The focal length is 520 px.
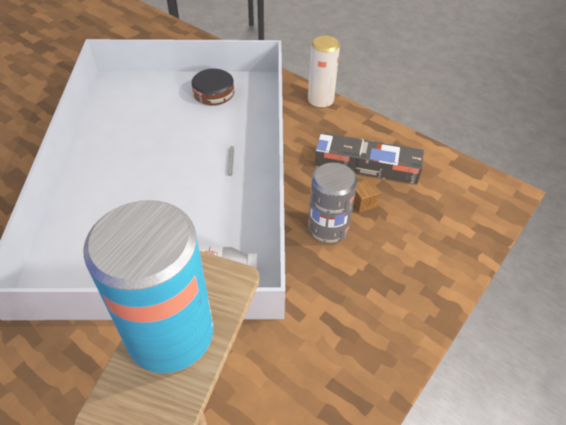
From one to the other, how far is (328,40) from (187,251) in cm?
75.9

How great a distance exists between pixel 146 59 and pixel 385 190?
1.901 feet

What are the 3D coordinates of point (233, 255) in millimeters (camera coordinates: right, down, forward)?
(-72, 62, 749)

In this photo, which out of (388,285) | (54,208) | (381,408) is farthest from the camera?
(54,208)

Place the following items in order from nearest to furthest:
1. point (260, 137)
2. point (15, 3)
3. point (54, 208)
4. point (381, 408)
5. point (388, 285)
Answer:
point (381, 408) → point (388, 285) → point (54, 208) → point (260, 137) → point (15, 3)

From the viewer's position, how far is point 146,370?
14.97 inches

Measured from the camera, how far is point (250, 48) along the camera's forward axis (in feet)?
3.538

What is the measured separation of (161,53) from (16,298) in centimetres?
60.4

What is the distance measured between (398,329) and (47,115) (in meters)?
0.778

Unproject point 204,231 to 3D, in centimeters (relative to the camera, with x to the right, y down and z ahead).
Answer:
(-12.6, 3.1, 83.7)

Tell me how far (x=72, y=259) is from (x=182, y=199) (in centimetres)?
19.8

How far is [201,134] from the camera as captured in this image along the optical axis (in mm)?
987

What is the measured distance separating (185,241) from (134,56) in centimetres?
89.4

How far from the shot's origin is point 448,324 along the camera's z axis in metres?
0.738

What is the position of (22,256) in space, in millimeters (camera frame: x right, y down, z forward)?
(-393, 66, 783)

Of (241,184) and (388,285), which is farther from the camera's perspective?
(241,184)

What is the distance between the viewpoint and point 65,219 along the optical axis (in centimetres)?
84.9

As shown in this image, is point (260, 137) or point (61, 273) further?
point (260, 137)

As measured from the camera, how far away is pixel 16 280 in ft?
2.513

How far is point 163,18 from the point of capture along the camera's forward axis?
126.5 centimetres

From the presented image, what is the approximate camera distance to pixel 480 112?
2.283 meters

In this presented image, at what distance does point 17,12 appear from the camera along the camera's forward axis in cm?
127.3

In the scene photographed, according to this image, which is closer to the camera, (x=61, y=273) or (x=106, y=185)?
(x=61, y=273)
